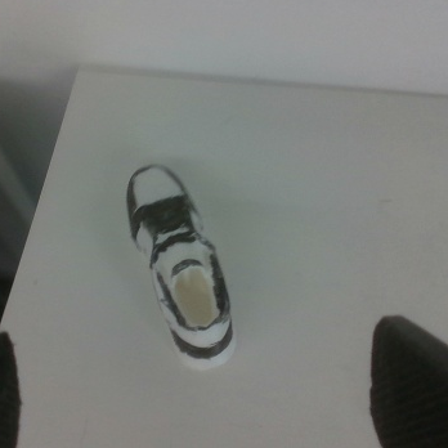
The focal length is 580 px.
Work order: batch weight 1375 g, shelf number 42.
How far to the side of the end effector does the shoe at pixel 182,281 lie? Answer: 3 millimetres left
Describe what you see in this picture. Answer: A single black and white shoe, apparently a small model, sits on a plain pale surface, with dark gripper parts showing at the left and right edges.
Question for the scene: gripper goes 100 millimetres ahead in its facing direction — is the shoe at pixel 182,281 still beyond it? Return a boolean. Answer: True
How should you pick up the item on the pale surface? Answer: Close the gripper gently across its narrow sides so it isn't crushed or scratched.
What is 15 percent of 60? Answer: It's 9.
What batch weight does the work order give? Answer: The work order gives a batch weight of 1375 g.
